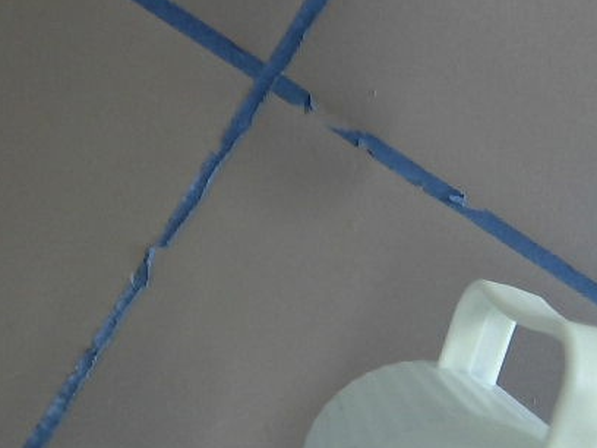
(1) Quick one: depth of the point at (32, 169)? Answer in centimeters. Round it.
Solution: 34 cm
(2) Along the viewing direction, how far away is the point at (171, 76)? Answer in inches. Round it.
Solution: 13 in
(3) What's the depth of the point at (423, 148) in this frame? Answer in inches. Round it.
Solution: 14 in
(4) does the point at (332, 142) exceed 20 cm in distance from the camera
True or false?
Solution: True
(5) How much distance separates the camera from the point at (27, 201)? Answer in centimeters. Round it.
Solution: 34 cm
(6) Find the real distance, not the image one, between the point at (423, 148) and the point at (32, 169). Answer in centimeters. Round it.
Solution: 20 cm
